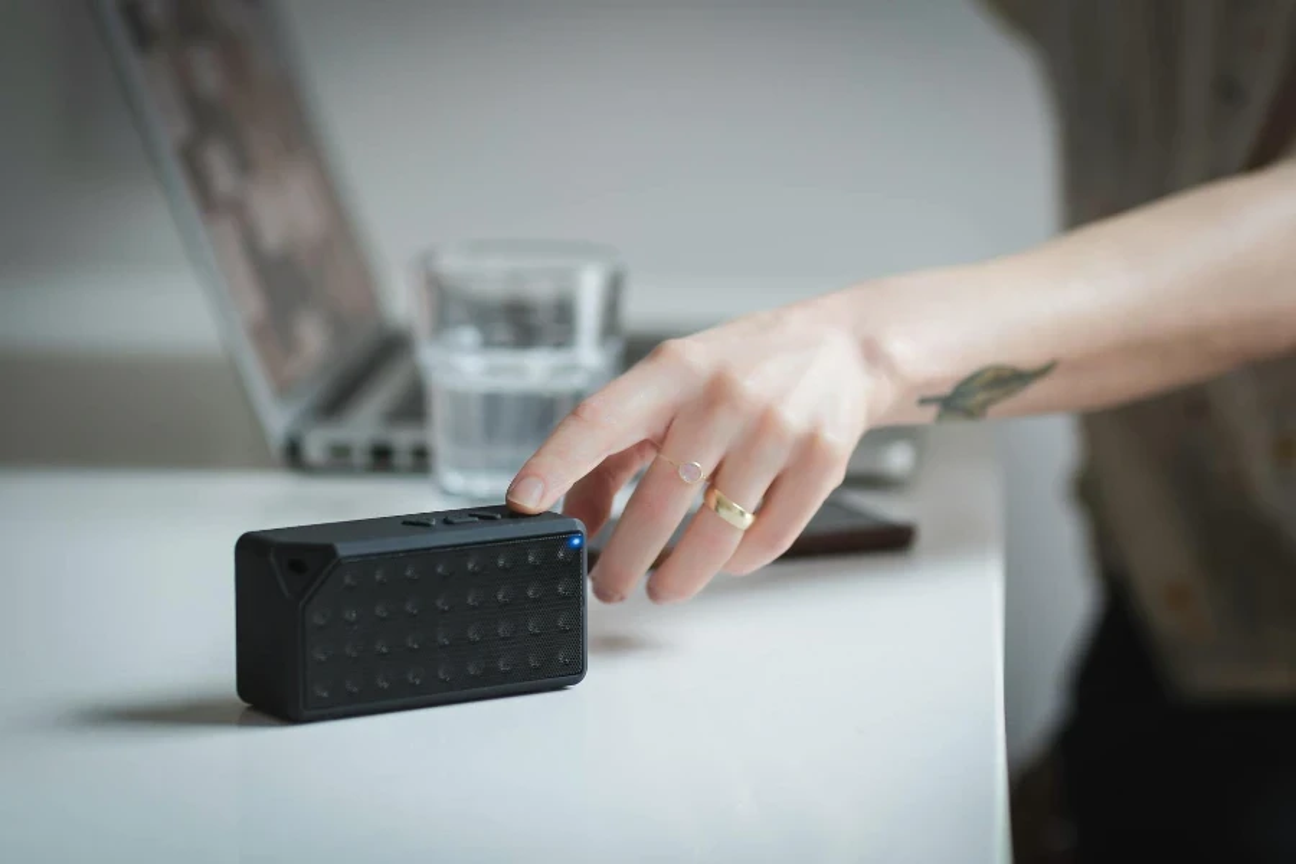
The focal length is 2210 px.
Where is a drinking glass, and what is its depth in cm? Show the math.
Position in the image: (510, 350)
Opposite edges: (447, 491), (559, 241)
Size in the image = √((559 - 447)² + (491 - 241)²) = 274 px
Actual size ≈ 11.9 cm
Depth = focal length · actual size / size in the image = 2210 · 11.9 / 274 = 96.0 cm
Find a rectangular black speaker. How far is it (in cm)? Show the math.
Position in the image: (408, 611)
Opposite edges: (238, 631), (583, 594)
Size in the image = √((583 - 238)² + (631 - 594)²) = 347 px
Actual size ≈ 10.2 cm
Depth = focal length · actual size / size in the image = 2210 · 10.2 / 347 = 65.0 cm
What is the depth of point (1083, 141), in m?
1.226
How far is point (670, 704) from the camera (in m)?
0.669
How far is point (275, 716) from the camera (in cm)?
65.4
